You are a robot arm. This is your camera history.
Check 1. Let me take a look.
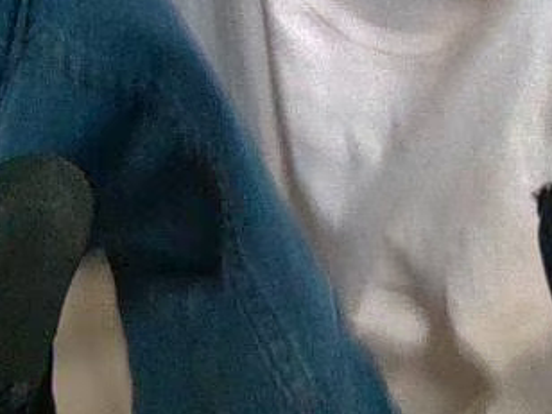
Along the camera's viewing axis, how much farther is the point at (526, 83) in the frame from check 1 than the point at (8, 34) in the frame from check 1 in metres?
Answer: 0.124m
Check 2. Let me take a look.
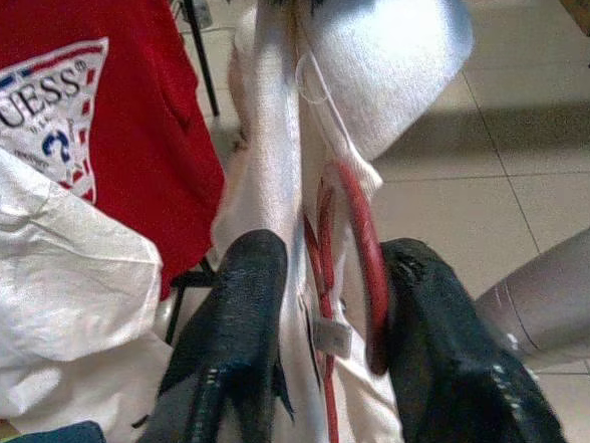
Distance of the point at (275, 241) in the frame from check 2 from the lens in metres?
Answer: 0.090m
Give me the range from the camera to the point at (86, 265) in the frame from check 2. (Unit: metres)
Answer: 0.367m
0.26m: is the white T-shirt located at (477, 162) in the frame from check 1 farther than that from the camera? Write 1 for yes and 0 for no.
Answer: 1
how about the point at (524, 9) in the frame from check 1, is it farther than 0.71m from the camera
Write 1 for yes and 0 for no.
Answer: 0
